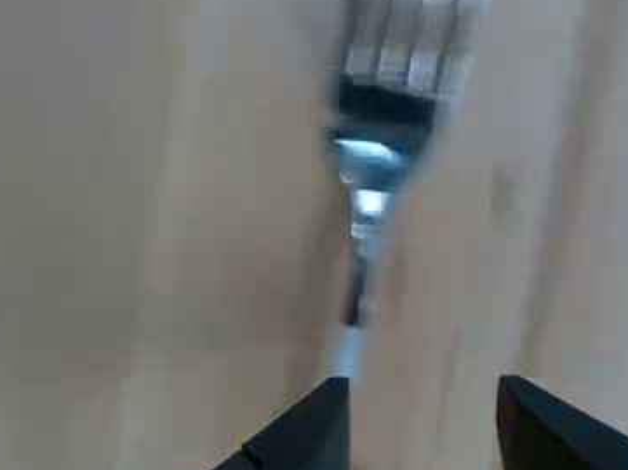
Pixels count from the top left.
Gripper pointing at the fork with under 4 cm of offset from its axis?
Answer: no
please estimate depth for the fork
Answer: about 12.2 cm
